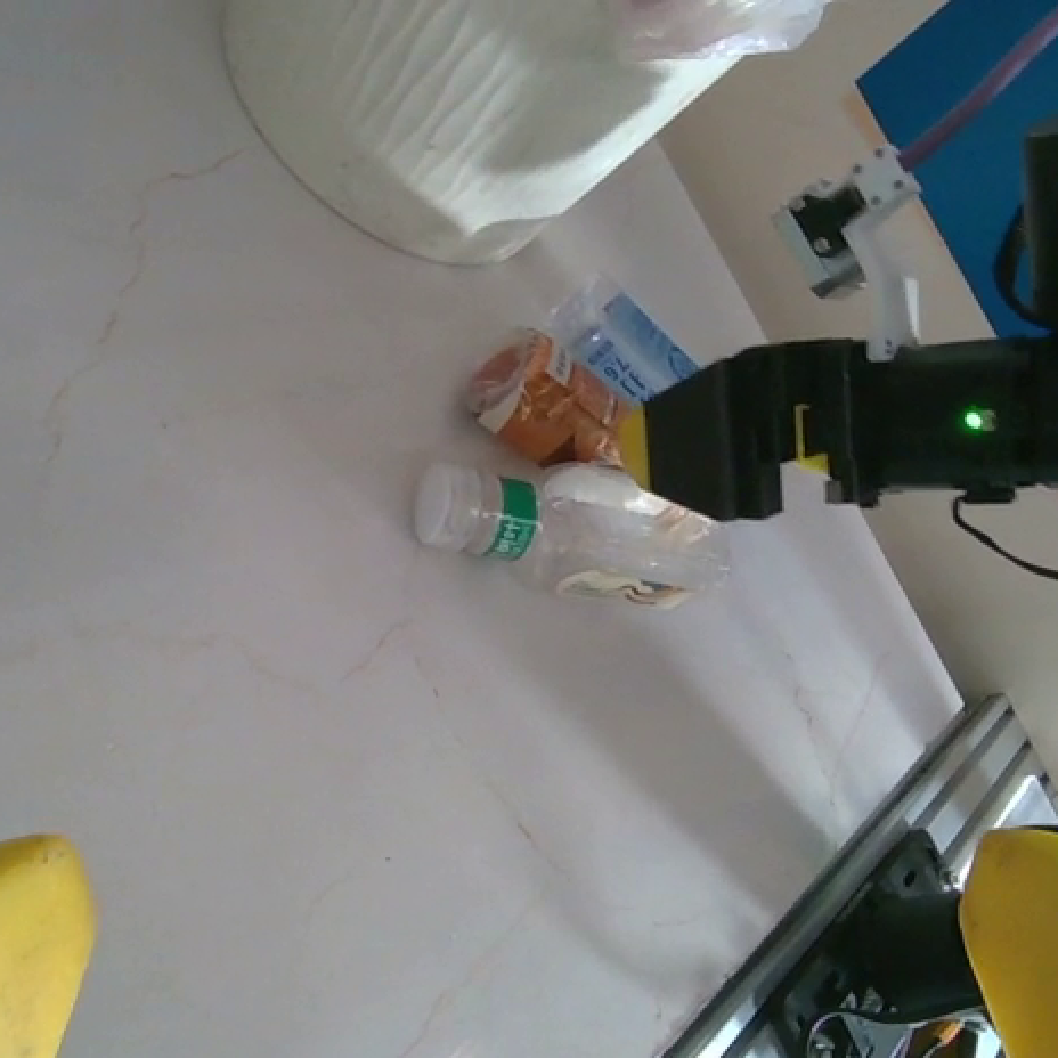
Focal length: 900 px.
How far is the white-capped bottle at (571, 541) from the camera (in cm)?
45.7
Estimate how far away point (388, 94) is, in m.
0.42
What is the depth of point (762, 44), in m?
0.39
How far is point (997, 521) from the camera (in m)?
0.71
